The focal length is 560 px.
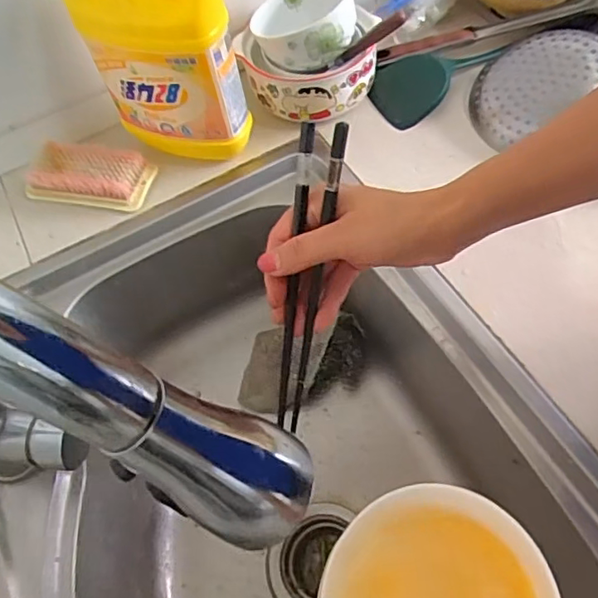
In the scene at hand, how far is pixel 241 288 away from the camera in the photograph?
684 mm

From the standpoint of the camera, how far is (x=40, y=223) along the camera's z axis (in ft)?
1.920

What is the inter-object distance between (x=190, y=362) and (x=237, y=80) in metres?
0.334

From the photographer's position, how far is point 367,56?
22.05 inches

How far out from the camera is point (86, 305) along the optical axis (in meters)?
0.581

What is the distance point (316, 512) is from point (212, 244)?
30.1cm

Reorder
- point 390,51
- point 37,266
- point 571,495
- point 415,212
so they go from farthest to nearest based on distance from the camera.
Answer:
point 390,51
point 37,266
point 571,495
point 415,212

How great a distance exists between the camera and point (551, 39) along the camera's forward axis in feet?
1.845

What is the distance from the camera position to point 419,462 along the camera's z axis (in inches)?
24.30

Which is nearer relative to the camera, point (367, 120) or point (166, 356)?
point (367, 120)

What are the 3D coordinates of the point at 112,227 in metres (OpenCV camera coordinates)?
(-0.189, -0.073, 0.580)

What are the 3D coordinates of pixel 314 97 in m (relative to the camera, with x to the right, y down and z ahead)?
(0.016, -0.207, 0.568)

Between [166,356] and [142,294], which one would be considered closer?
[142,294]

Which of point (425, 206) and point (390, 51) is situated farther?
point (390, 51)

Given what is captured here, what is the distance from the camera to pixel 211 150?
22.84 inches

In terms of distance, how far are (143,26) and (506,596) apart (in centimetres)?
48.8

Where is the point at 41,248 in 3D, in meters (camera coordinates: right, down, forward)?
(-0.256, -0.051, 0.572)

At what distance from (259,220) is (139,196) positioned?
0.125m

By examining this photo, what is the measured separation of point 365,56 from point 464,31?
0.148 metres

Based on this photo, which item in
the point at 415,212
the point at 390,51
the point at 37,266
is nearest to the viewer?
the point at 415,212

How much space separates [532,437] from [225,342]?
15.07 inches

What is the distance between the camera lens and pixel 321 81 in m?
0.556

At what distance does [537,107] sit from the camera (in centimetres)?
54.0
